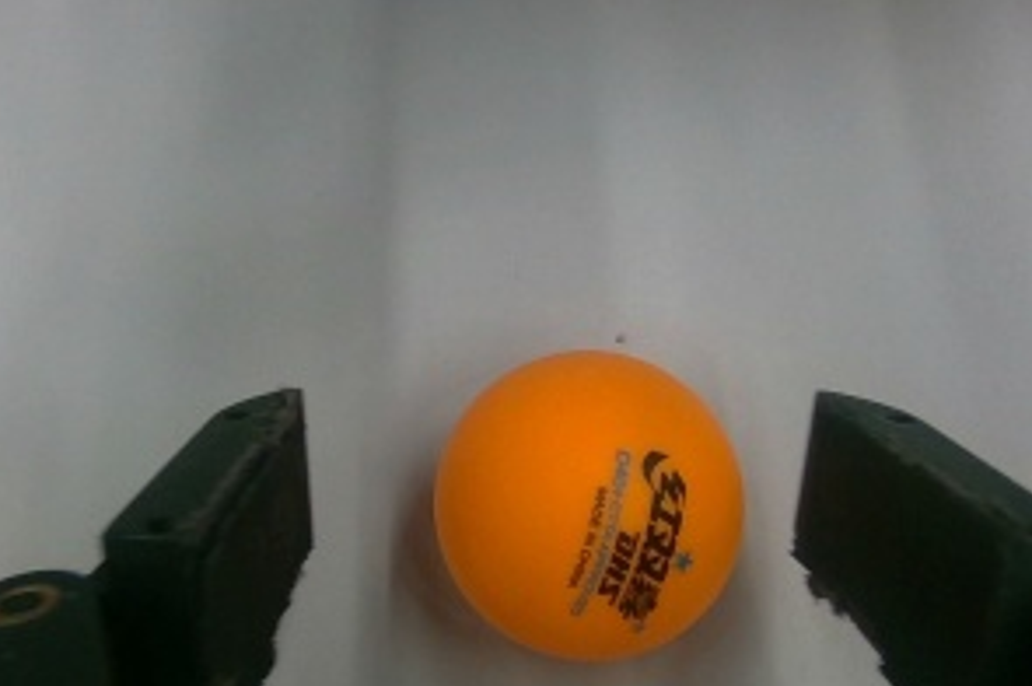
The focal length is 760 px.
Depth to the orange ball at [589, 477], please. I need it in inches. 3.3 in
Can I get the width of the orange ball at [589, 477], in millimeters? 37 mm
